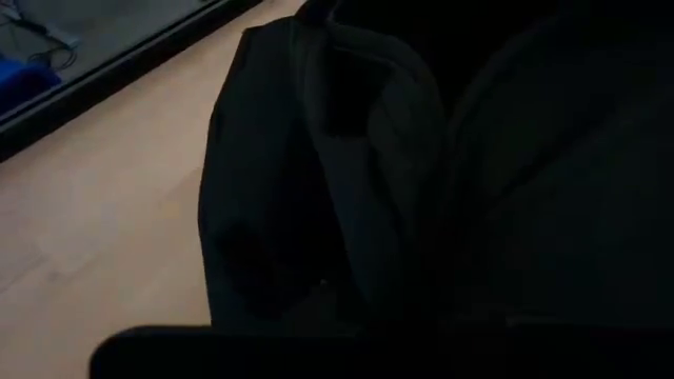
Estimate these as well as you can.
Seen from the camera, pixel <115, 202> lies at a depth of 247 millimeters.
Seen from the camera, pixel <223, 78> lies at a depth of 317 millimeters.
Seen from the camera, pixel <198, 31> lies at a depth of 348 millimeters.
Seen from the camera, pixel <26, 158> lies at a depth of 275 millimeters.
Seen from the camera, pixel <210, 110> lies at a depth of 295 millimeters.
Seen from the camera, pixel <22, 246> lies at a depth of 233 millimeters.
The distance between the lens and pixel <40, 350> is 191 millimeters.
